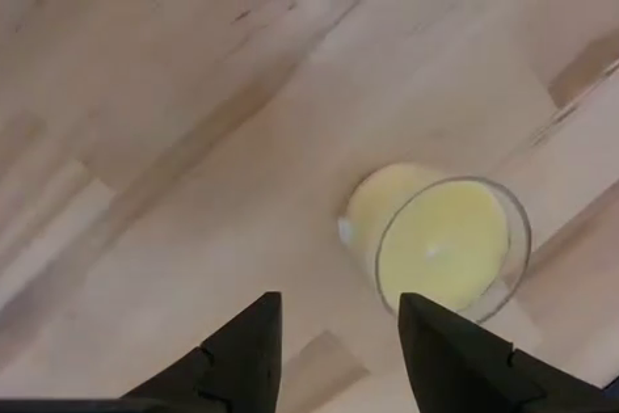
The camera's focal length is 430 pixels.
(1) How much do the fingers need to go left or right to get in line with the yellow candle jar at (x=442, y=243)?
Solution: 0.034 m right
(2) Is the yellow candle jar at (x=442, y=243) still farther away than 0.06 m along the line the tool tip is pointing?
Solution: no
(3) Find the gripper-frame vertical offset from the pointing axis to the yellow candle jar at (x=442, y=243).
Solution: 0.009 m up
